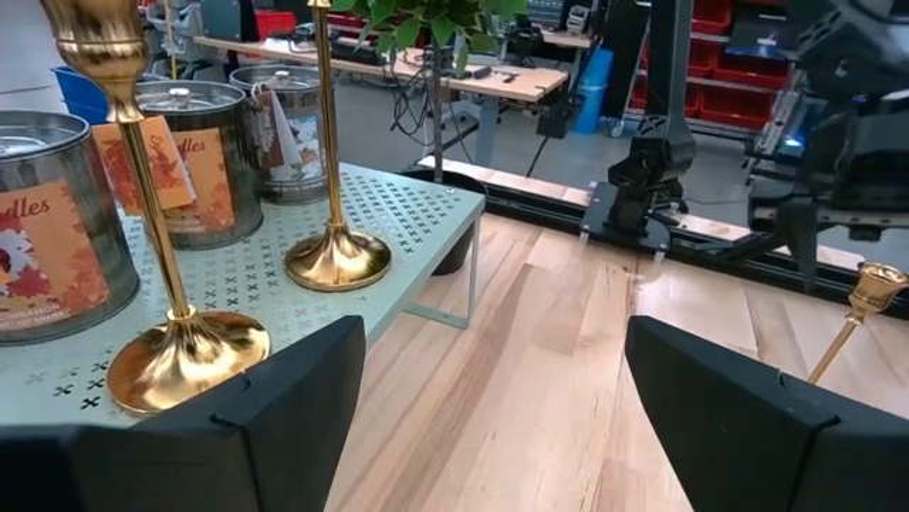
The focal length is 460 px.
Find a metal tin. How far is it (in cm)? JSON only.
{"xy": [291, 177], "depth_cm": 35.3}
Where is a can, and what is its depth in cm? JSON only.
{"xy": [67, 270], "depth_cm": 21.3}
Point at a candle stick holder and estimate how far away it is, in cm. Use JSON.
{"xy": [196, 349], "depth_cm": 20.2}
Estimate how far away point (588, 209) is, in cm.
71.8
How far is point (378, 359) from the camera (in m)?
0.44
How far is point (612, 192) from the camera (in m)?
0.78
